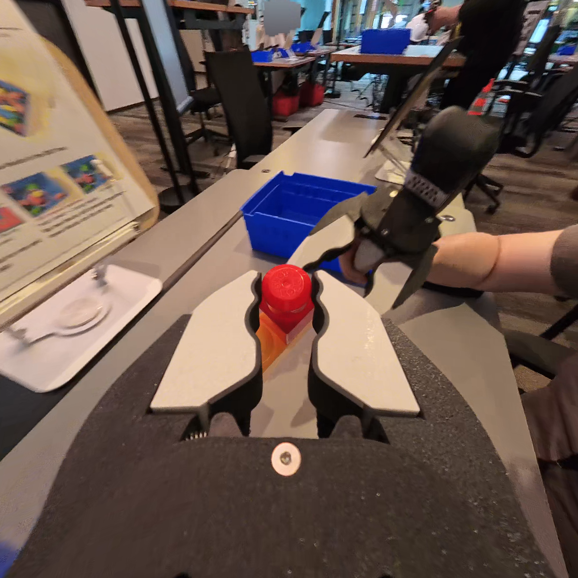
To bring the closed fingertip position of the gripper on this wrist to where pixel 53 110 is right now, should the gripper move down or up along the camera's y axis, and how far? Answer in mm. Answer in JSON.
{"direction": "up", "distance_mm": 202}

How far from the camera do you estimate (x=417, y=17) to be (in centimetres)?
161.5

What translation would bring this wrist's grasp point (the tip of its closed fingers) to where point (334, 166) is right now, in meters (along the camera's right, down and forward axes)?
(0.183, -0.478, 0.816)

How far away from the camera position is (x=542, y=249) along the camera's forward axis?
1.168 ft

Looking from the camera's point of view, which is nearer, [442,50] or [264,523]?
[264,523]

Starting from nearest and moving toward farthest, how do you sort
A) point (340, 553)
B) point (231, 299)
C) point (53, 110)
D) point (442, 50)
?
point (340, 553), point (231, 299), point (53, 110), point (442, 50)

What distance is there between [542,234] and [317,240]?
0.387 metres

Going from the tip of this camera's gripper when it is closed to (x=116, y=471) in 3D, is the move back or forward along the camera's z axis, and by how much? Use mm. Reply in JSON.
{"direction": "back", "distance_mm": 94}

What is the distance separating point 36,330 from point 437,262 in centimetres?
63.1

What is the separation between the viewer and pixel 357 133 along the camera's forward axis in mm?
1279

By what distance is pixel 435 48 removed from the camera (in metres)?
1.598

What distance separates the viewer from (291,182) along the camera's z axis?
0.609m

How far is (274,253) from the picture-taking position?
1.742ft

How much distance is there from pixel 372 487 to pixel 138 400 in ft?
0.192

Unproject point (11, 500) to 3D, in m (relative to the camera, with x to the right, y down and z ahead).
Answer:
(-0.288, 0.220, 0.252)

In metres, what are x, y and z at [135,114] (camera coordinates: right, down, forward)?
(-2.651, -3.010, 4.191)

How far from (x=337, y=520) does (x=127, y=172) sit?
1.479ft

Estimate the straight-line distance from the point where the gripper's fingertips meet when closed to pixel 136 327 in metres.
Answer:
0.365

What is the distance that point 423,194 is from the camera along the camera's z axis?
0.686 ft

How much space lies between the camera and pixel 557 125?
3618 millimetres

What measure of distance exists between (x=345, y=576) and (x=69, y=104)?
466 mm

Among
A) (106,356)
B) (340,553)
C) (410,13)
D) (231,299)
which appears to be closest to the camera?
(340,553)

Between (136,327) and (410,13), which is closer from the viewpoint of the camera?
(136,327)

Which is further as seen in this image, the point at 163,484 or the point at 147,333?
the point at 147,333

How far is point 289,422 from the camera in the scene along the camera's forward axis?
0.308 metres

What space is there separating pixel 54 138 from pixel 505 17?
7.024 ft

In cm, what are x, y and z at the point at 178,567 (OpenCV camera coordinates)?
(-1.7, 4.2, 3.7)
